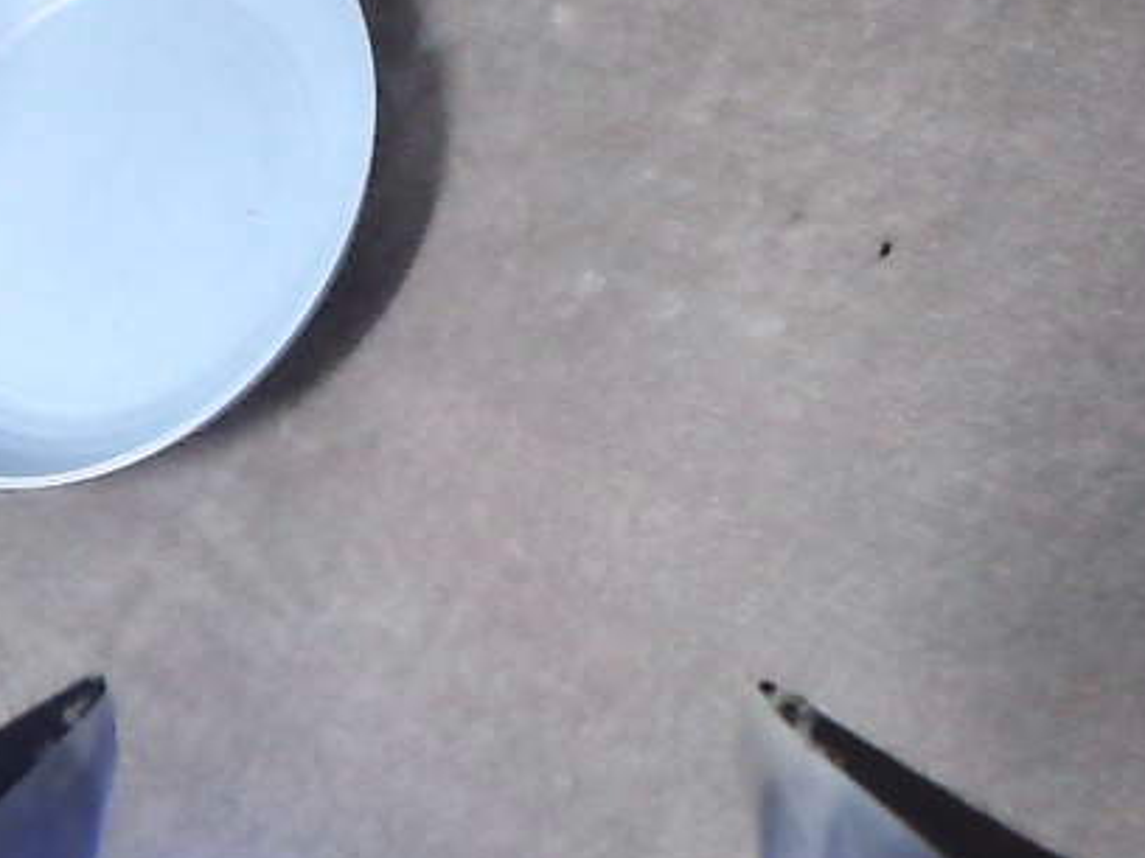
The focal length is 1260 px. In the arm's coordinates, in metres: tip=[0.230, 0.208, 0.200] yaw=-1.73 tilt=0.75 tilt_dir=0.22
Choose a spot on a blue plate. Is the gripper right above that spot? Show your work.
Blue plate: at (91, 164)
Going straight down, the gripper lands at: (689, 805)
Offset right in the image ~ -0.178 m
Offset up in the image ~ 0.197 m
Image right, in the arm's axes = (cos(yaw), sin(yaw)) = (cos(-1.73), sin(-1.73)) = (-0.159, -0.987)
Image up, in the arm's axes = (-sin(yaw), cos(yaw)) = (0.987, -0.159)
Move = offset right * image right + offset up * image up = -0.178 * (-0.159, -0.987) + 0.197 * (0.987, -0.159) = (0.223, 0.144) m
New position = tip + move = (0.230, 0.208) + (0.223, 0.144) = (0.453, 0.352) m
Distance to move = sqrt(0.223**2 + 0.144**2) = 0.265 m
Lined up (within 0.02 m)? 0.265 >= 0.02, so no
